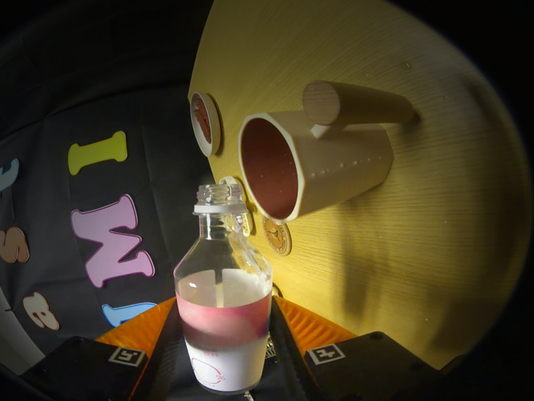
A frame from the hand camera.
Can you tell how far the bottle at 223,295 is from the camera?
9.6cm.
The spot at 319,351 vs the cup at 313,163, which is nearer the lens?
The spot at 319,351.
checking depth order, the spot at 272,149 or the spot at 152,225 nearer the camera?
The spot at 272,149.
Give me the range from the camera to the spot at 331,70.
19.9cm.
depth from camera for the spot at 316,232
30.6cm.
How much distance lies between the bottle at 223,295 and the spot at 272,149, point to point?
13.6cm.
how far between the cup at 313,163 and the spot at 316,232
20.8cm.
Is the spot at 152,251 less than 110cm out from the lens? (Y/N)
Y.
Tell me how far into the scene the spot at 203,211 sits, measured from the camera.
10.9cm.
